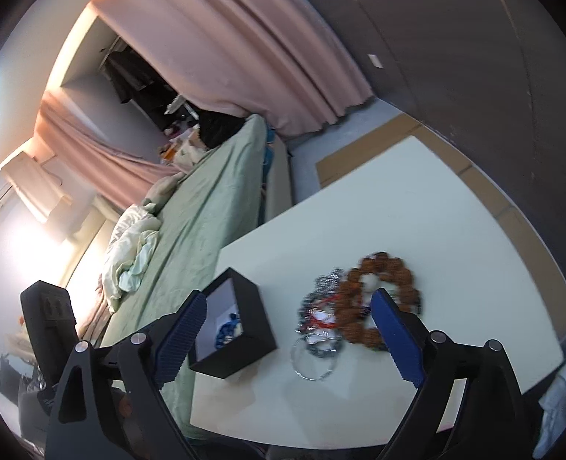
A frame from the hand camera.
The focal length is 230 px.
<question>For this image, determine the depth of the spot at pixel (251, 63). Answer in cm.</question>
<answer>123.0cm</answer>
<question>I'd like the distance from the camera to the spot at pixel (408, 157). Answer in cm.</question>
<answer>27.8cm</answer>
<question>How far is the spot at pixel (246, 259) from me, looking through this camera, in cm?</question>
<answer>39.8cm</answer>
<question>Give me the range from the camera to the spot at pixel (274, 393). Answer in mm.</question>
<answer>201mm</answer>
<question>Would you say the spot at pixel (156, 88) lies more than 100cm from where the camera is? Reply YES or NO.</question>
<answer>YES</answer>
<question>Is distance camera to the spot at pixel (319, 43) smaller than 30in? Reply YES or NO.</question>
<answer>NO</answer>
